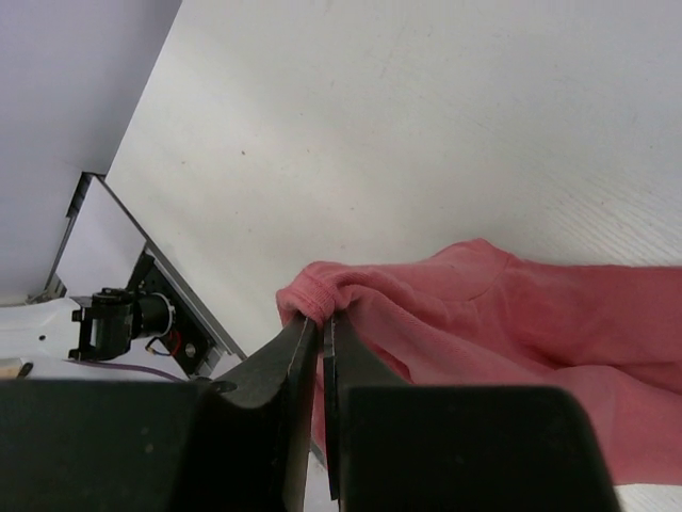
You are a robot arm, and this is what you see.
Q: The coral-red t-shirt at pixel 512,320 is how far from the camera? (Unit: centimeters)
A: 35.7 centimetres
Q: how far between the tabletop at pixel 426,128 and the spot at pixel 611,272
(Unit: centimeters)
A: 21.8 centimetres
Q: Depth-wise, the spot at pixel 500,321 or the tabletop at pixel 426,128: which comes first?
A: the spot at pixel 500,321
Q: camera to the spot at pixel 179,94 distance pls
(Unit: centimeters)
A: 62.4 centimetres
